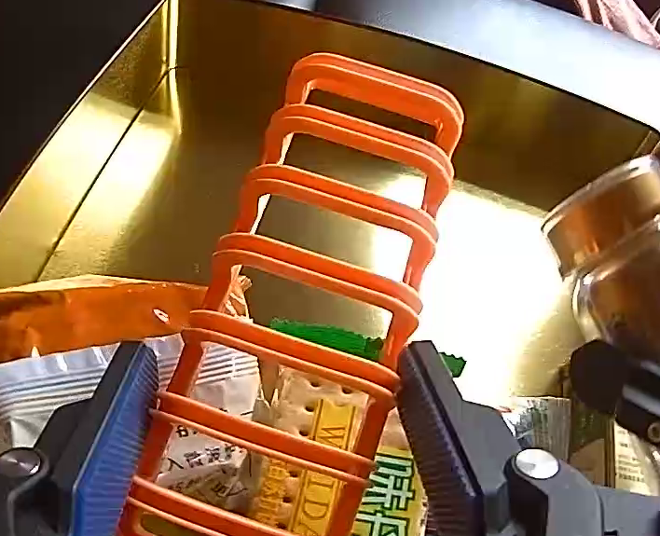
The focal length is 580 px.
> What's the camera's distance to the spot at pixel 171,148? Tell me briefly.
I'd estimate 26.6 cm.
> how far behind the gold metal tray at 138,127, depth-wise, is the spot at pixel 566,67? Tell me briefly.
Around 13.7 cm, I think.
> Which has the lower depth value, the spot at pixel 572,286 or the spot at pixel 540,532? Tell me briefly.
The spot at pixel 540,532 is in front.
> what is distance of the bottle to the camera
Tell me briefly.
Depth: 13.5 cm.
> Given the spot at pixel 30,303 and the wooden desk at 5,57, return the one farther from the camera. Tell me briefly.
I can't answer that: there isn't a wooden desk in the photo.
